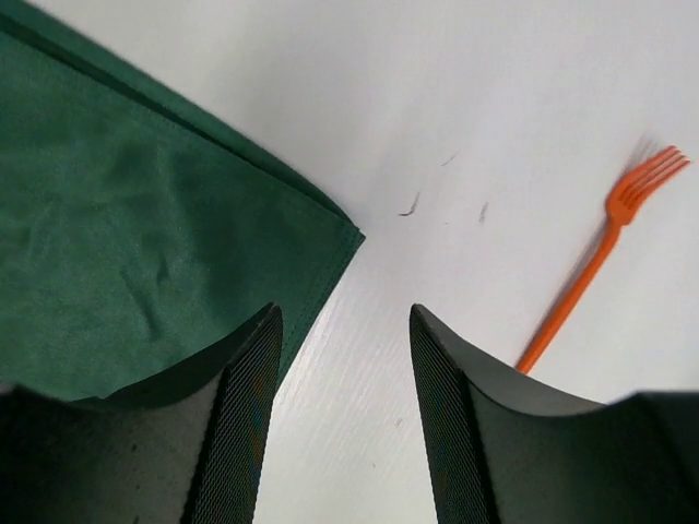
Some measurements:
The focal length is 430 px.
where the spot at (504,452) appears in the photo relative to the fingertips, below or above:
below
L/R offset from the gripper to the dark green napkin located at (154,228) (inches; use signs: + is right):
-3.2
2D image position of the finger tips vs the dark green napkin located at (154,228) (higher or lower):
lower
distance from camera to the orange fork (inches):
9.6
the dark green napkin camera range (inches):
7.2
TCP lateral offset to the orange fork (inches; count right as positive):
6.6
